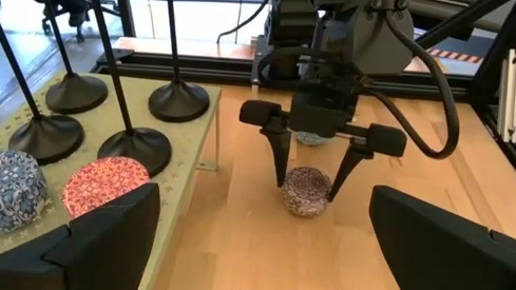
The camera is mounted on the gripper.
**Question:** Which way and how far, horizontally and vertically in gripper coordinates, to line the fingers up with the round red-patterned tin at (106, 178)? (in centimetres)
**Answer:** Left: 10.4 centimetres, down: 5.8 centimetres

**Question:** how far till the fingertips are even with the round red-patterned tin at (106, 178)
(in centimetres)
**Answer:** 12.9 centimetres

